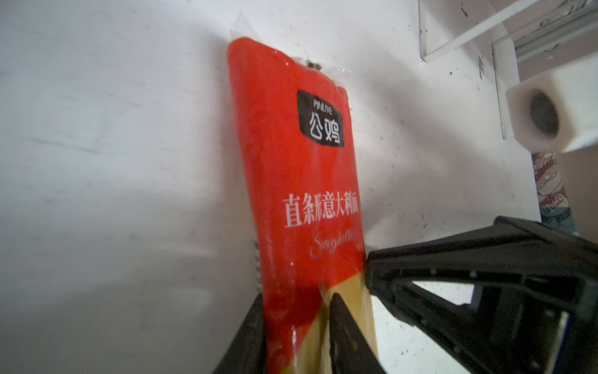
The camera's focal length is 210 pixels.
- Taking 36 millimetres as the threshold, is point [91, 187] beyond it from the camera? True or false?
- true
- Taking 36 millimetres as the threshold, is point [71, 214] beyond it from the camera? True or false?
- true
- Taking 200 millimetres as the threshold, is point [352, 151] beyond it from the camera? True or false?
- false
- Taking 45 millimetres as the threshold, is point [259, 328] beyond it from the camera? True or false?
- true
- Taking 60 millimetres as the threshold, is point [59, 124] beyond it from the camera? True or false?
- true
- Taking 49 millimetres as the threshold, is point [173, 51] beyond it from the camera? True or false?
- true
